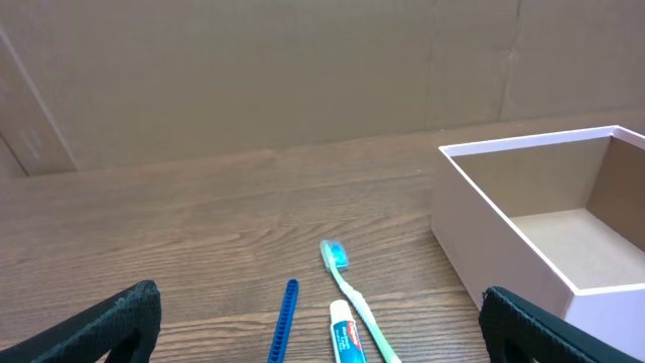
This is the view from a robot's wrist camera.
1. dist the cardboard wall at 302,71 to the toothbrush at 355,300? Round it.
Measured point to point, the cardboard wall at 302,71 and the toothbrush at 355,300 are 0.39 m apart.
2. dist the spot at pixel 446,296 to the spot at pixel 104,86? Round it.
Measured point to point, the spot at pixel 446,296 and the spot at pixel 104,86 are 0.59 m apart.
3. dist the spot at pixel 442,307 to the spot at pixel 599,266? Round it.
Measured point to point, the spot at pixel 442,307 and the spot at pixel 599,266 are 0.16 m apart.
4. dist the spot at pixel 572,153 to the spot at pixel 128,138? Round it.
Measured point to point, the spot at pixel 572,153 and the spot at pixel 128,138 are 0.65 m apart.
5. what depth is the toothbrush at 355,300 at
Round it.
The range from the camera to the toothbrush at 355,300 is 0.28 m.
